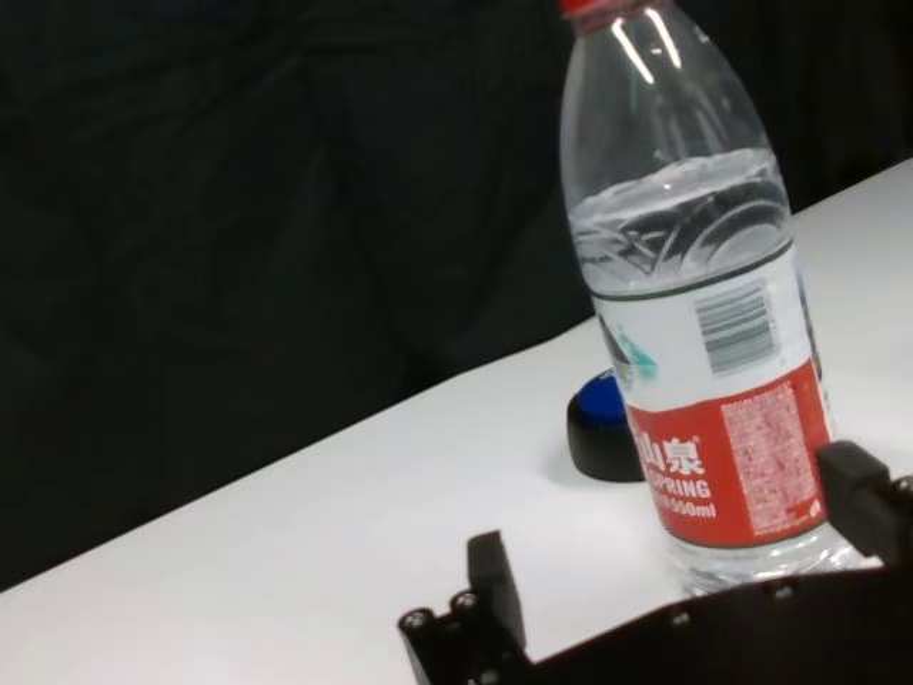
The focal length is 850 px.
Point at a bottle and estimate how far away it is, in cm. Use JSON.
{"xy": [676, 200], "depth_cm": 24.3}
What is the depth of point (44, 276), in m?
0.502
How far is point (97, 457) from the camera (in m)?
0.548
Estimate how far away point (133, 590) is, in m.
0.487
